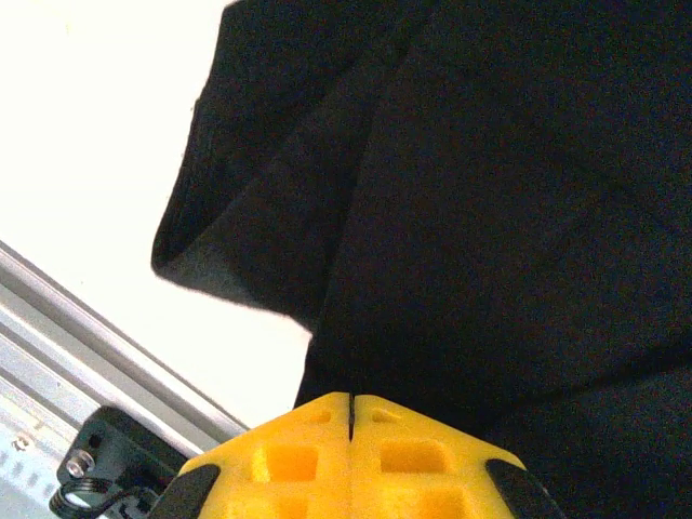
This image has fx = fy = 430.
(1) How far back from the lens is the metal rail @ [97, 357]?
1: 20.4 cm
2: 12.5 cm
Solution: 1
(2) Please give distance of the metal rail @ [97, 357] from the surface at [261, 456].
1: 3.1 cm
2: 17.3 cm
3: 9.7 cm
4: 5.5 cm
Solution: 2
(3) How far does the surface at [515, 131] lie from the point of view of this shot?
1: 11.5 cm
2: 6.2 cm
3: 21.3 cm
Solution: 1
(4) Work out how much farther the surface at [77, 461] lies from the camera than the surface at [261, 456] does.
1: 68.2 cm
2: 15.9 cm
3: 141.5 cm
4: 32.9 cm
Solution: 2
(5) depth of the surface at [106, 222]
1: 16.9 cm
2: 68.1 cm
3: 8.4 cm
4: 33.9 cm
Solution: 1
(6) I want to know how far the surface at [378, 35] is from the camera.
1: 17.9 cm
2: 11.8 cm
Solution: 2
